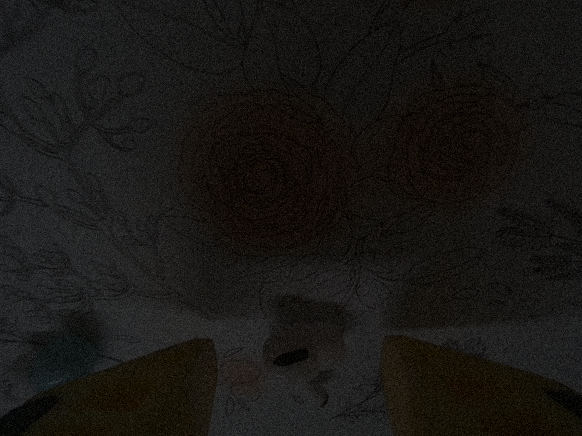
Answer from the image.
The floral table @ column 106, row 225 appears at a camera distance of 9.1 cm.
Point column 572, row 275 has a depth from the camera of 8.8 cm.
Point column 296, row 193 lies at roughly 8.3 cm from the camera.
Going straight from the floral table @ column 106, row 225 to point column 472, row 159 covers 8.8 cm.
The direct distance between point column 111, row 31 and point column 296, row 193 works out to 4.9 cm.
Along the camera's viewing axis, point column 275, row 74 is 7.1 cm out.
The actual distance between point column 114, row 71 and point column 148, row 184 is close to 2.5 cm.
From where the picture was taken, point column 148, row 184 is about 8.5 cm away.
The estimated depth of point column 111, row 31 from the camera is 7.0 cm.
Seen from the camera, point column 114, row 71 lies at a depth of 7.3 cm.
